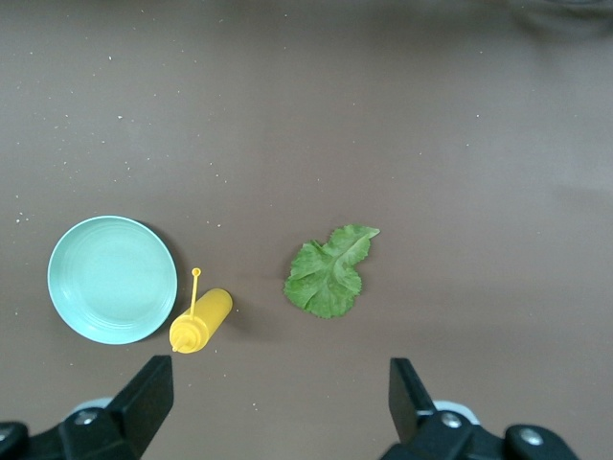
How far is point (54, 279) to point (155, 341) in mm? Roughly is fine. Number only. Answer: 180
How far is point (226, 315) to point (393, 136) in mm? Roughly is fine. Number only. Answer: 367
How far is point (312, 369) to point (520, 70) in mm? Roughly is fine. Number only. Answer: 562
Distance of point (312, 369) from the lens in mm? Roughly is fine. Number only. Answer: 594
